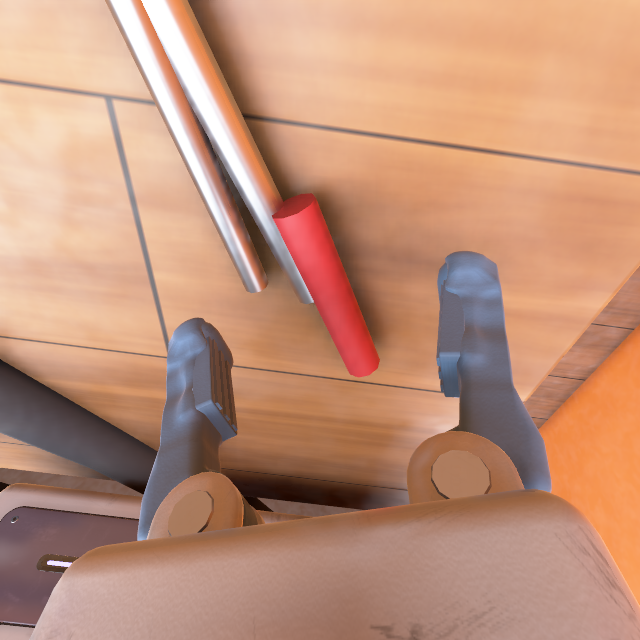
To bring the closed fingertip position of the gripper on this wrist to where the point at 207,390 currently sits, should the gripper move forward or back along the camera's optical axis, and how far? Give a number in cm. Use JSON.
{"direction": "back", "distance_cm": 2.6}

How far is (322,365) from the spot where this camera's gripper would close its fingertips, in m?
0.069

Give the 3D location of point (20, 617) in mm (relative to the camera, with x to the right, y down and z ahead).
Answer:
(-152, 151, 184)

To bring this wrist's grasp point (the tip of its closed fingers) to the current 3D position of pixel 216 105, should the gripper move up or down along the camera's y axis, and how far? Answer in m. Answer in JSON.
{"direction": "up", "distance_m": 0.055}

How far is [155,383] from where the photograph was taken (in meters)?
0.207

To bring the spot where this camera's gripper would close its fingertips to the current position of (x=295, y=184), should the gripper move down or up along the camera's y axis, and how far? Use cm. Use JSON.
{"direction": "up", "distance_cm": 4.4}

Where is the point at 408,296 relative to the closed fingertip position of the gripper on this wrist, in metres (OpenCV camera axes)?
(0.035, -0.007, 0.031)

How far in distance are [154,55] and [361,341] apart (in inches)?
4.38

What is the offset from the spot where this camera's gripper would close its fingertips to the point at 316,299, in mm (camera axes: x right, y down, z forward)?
(-3, -5, 13)

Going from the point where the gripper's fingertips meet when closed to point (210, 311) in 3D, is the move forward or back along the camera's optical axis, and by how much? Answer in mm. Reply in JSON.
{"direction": "forward", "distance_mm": 44}

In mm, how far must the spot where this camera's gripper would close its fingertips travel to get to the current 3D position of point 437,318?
63

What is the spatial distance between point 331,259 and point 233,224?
0.115ft

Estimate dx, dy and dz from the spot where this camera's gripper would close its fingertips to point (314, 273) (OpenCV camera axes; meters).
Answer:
(-0.004, -0.013, 0.003)

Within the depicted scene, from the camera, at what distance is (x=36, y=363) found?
0.662 ft

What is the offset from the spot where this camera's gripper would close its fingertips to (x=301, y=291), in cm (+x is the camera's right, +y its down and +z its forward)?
(-0.9, -0.8, 1.8)

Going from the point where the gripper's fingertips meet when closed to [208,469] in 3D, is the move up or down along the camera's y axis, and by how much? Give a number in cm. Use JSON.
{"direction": "down", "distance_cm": 3.7}

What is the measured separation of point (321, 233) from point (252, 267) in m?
0.032

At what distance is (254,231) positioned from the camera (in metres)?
0.138

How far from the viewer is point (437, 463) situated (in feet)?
0.205

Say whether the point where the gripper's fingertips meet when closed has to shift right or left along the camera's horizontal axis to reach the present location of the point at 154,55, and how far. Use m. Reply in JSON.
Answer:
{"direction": "left", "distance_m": 0.042}
